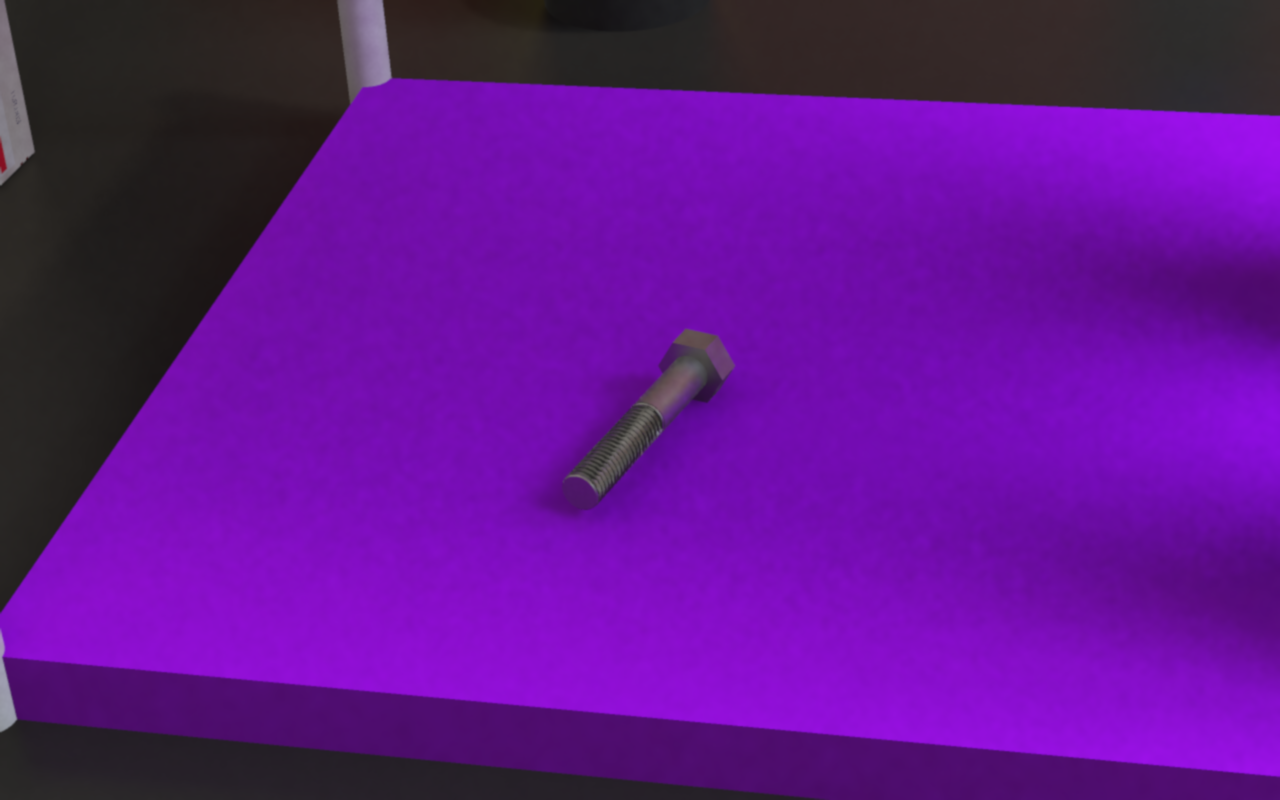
What is the depth value of the bolt at (653, 412)? -> Maybe 0.49 meters.
Quick one: depth of the spot at pixel (290, 476)? -> The spot at pixel (290, 476) sits about 0.50 meters away.
Guess how far the spot at pixel (1232, 197) is from the lens. -> Roughly 0.57 meters.
Compared with the spot at pixel (1254, 72), is the spot at pixel (330, 683) farther from the camera? Return a boolean. -> false
